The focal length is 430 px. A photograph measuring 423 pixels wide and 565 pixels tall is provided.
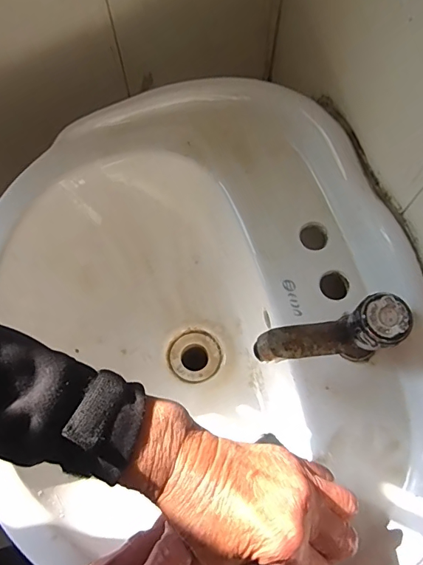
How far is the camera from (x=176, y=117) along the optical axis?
0.461 meters

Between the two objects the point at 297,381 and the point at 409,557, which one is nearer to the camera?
the point at 409,557

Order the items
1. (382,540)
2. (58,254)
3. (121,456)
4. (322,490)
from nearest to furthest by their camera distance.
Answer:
(121,456)
(322,490)
(382,540)
(58,254)

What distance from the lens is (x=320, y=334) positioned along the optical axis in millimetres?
344

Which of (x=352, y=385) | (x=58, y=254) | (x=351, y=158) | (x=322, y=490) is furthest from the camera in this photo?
(x=58, y=254)

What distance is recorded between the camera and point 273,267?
41.2cm

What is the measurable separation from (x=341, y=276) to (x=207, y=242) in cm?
18.8

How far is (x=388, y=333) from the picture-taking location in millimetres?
321

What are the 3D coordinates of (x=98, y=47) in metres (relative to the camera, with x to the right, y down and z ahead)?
(-0.128, -0.261, 0.514)

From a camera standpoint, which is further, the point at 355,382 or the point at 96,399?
the point at 355,382

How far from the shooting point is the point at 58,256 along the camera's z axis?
18.92 inches

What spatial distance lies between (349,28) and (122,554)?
542mm

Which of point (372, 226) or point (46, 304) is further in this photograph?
point (46, 304)

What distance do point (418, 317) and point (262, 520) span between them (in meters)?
0.209

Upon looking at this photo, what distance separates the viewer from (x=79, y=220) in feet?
1.584

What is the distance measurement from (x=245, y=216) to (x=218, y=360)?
17.3 cm

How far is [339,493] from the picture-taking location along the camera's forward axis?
29.0 cm

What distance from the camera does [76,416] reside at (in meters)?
0.252

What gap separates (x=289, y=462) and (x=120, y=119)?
0.371 m

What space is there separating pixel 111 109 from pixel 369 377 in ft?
1.195

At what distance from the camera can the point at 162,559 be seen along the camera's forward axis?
0.273 meters

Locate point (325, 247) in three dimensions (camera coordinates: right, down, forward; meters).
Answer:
(0.108, -0.032, 0.421)

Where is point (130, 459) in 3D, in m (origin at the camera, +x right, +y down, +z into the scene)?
(-0.050, 0.110, 0.256)
